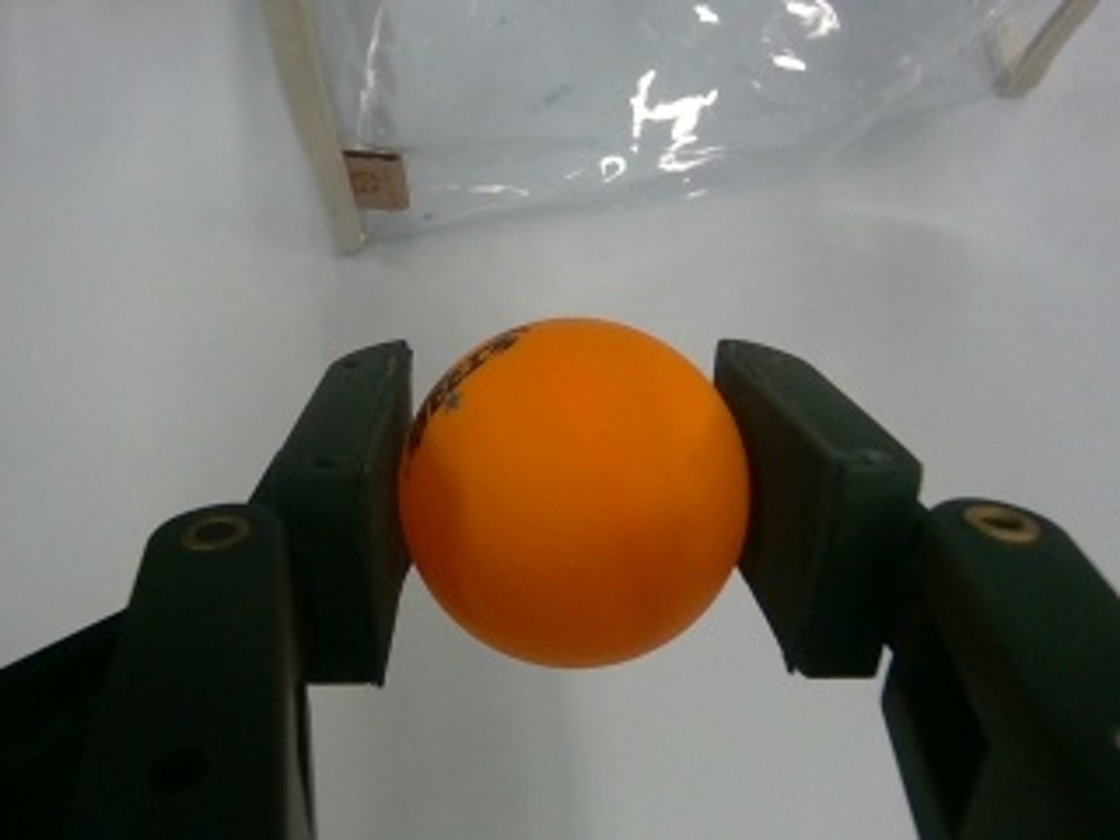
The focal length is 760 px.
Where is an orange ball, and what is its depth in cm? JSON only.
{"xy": [575, 467], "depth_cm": 8.6}
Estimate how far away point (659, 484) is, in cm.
8.6
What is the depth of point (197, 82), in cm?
29.1
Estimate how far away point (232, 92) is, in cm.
28.9
